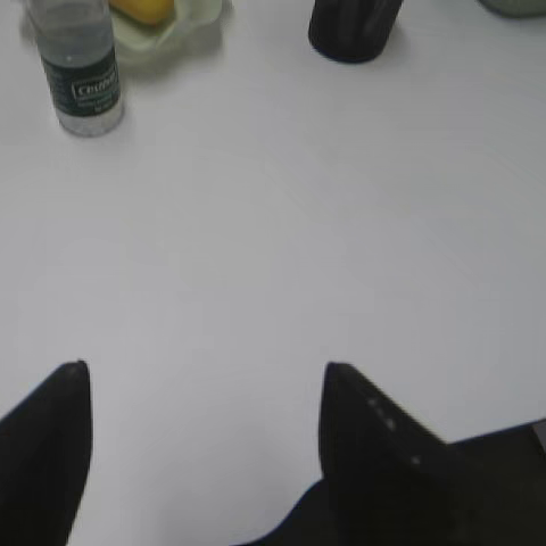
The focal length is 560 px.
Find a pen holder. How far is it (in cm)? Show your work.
Pixel: (352, 27)
Edges: (308, 31), (390, 31)
Span in pixels = 390 − 308 = 82 px
Physical span ≈ 7.6 cm
Depth = focal length × physical span / span in pixels = 560 × 7.6 / 82 = 51.9 cm
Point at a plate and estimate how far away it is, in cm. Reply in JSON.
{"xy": [190, 25], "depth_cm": 50.9}
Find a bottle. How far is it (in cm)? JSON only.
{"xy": [81, 68], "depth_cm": 42.7}
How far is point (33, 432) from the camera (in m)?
0.088
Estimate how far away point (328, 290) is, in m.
0.422
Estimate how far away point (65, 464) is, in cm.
10.0
